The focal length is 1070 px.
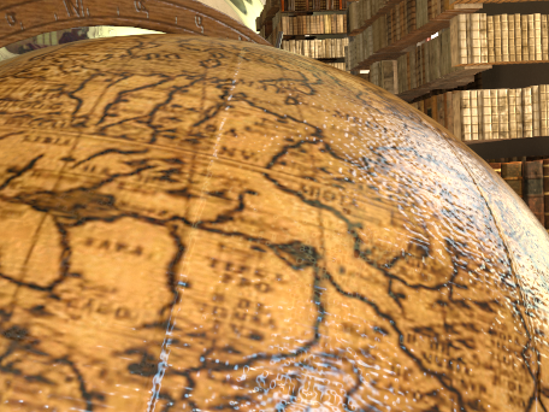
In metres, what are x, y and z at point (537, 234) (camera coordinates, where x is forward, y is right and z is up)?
(0.91, 0.22, -0.02)

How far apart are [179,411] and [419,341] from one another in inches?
6.8

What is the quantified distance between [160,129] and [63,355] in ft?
0.64

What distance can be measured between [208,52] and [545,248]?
0.33 meters

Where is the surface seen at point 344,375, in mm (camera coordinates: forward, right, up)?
(686, 45, -109)

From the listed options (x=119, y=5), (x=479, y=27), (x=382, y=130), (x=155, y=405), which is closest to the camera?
(x=155, y=405)

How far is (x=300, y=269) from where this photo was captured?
2.34 ft

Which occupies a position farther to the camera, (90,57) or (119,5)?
(119,5)

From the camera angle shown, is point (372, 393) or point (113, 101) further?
point (113, 101)

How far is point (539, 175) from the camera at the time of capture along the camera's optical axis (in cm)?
591

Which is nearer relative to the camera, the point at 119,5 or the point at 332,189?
the point at 332,189

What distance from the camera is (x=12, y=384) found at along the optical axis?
66 centimetres

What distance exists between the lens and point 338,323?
2.30 ft

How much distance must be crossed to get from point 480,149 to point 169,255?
8048 mm

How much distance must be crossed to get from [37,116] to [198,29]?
0.36m

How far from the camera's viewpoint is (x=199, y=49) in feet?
2.97

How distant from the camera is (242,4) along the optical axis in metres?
24.0

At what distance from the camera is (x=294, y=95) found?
2.80ft

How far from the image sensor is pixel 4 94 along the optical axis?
84 centimetres

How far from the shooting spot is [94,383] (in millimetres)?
656

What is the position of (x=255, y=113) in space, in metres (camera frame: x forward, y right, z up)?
(0.81, -0.01, 0.07)

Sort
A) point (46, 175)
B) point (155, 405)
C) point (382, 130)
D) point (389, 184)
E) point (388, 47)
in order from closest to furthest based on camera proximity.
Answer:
point (155, 405)
point (46, 175)
point (389, 184)
point (382, 130)
point (388, 47)

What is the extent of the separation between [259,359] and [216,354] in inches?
1.1
